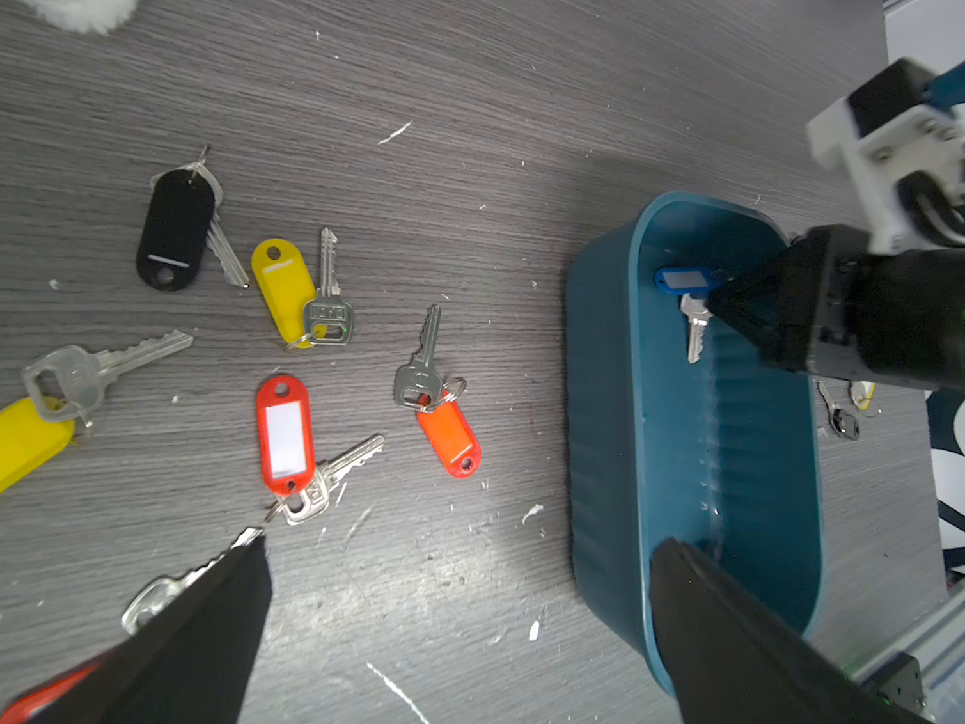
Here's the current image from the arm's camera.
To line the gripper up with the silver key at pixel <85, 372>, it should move 139 mm left and 1 mm up.
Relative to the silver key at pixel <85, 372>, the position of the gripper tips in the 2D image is lower.
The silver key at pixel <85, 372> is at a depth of 163 mm.
